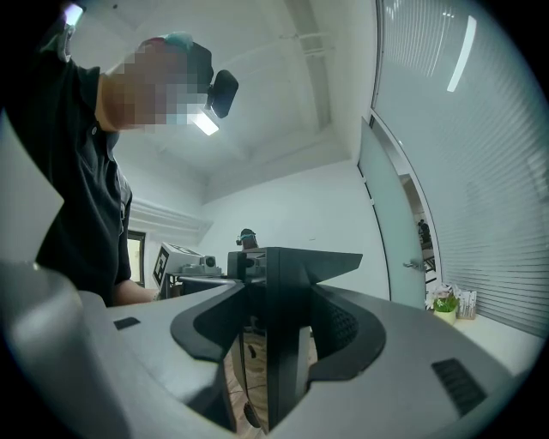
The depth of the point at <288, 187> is 2.05 m.
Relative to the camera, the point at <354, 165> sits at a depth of 1.69 m.
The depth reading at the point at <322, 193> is 1.81 m.
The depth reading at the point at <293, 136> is 2.30 m.
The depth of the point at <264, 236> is 2.00 m.
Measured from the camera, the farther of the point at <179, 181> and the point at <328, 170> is the point at <179, 181>.
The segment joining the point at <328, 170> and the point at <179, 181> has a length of 2.82 m.
